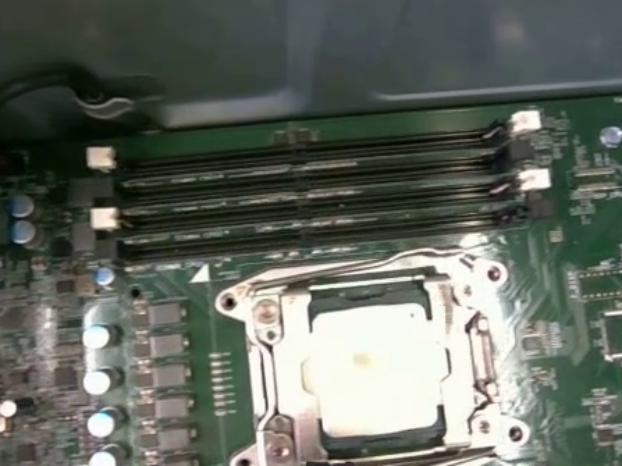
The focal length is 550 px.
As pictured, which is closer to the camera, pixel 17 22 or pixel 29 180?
pixel 17 22

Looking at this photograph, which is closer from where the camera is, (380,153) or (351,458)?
(351,458)

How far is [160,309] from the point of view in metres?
0.183

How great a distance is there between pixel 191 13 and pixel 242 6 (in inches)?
0.52

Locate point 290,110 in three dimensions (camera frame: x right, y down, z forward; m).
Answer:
(-0.008, -0.044, 0.201)

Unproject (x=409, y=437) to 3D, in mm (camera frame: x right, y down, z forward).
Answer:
(33, 69, 182)

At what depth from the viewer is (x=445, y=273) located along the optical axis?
0.630ft

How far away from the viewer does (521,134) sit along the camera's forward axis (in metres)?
0.190

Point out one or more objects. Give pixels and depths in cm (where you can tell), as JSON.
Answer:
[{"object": "thin wire locking lever", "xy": [415, 251]}, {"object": "cpu cover", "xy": [270, 370], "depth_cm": 18.2}]

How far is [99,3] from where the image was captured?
0.133 m

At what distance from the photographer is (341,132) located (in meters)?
0.203

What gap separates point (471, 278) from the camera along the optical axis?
19.2 cm

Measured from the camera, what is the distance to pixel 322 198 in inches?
7.78

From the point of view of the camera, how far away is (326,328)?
183 mm

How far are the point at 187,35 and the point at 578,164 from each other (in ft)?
0.480

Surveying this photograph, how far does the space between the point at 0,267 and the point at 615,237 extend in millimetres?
221
